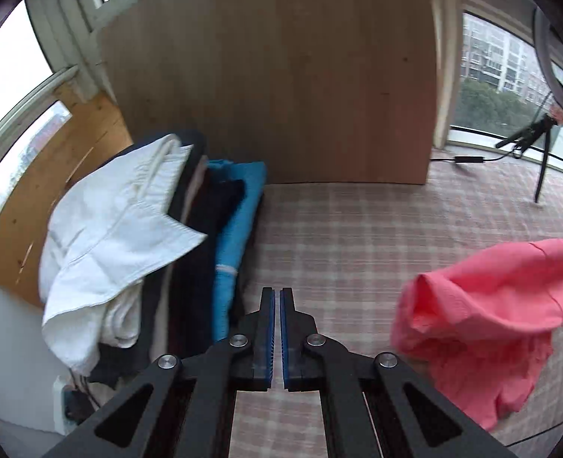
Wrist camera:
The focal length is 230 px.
**Checking: how far is the plaid cloth near (x=357, y=234) from my camera right now (inches)? Round it. Just the number.**
13

**How far is the wooden board near (x=274, y=84) to the white garment near (x=117, y=234) (inches)? Round it. Just the number.**
11

**Quick one: depth of the white garment near (x=117, y=234) (inches)? Round it. Just the number.**
6

**Camera-to-wooden board near (x=274, y=84) range (inches)? Round it. Just the number.**
11

**closer to camera: the surface at (x=198, y=256) or the surface at (x=240, y=78)?**
surface at (x=198, y=256)

**Determine the distance from the surface at (x=342, y=334) to the plaid cloth near (x=357, y=234). [inches] Round it. Just the number.**
6

**Are the camera and the surface at (x=111, y=81) less than 8.3 inches apart? Answer yes or no.**
No

**Given the surface at (x=269, y=264) and the surface at (x=342, y=334), return the one closer to the camera.**
surface at (x=342, y=334)

